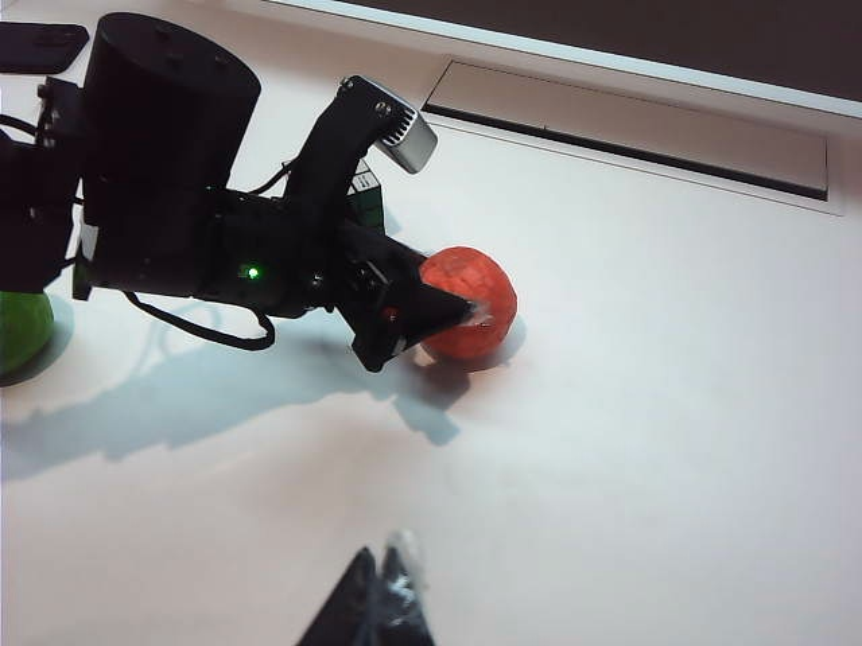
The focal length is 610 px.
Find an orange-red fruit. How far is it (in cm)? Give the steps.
Location: (465, 272)
Edges: (466, 247), (472, 357)
Size in the image = sqrt((472 - 466)^2 + (357 - 247)^2) = 110 px
True size ≈ 7.1 cm
Depth = focal length * true size / size in the image = 610 * 7.1 / 110 = 39.4 cm
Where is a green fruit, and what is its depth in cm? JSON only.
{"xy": [24, 312], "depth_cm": 38.7}
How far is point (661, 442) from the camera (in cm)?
38.6
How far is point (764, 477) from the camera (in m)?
0.373
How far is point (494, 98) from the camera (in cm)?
60.3
